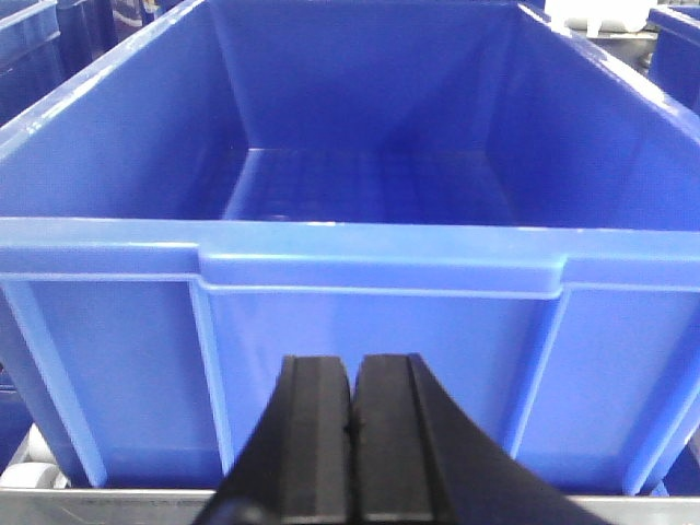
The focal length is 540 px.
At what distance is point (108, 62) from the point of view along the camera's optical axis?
35.1cm

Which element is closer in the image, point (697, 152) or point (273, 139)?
point (697, 152)

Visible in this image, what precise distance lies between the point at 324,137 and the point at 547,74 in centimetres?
26.6

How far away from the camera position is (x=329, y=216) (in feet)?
1.67

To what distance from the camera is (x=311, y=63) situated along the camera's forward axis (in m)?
0.59

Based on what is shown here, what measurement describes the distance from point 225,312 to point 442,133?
471 mm

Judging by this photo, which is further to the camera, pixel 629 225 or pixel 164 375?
pixel 629 225

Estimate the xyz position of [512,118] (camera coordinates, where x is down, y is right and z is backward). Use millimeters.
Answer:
(-124, 161, -537)

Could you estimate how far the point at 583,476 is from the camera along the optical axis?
0.898 feet

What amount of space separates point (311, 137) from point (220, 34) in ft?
0.48

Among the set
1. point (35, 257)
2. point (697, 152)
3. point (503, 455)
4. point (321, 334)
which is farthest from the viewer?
point (697, 152)

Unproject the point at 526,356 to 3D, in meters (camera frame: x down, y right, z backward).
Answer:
(0.045, 0.071, -0.219)

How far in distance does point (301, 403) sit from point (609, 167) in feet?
1.03

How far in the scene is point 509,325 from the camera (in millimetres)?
208

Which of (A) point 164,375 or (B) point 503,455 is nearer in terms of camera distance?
(B) point 503,455

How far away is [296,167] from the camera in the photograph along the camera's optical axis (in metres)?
0.60

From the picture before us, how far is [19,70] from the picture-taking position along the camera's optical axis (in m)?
0.47

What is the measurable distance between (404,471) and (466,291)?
0.11 metres

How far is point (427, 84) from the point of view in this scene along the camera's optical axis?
1.964 feet

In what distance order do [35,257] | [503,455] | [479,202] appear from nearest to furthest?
[503,455]
[35,257]
[479,202]

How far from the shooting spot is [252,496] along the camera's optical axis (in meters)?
0.07

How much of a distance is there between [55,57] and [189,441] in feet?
1.43

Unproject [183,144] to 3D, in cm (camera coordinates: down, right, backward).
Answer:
(-8.7, -14.5, -47.3)
